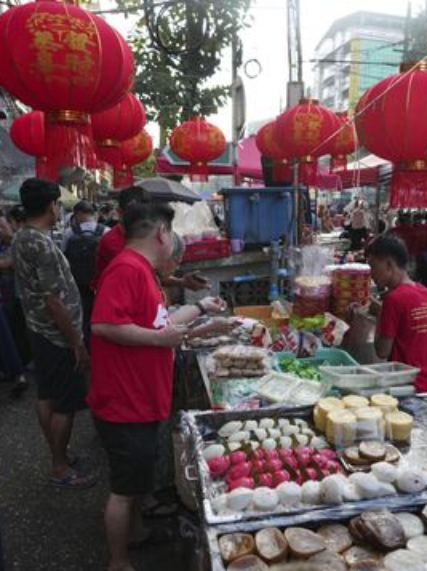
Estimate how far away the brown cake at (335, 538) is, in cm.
190.3
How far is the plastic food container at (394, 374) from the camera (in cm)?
301.0
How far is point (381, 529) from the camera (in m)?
1.859
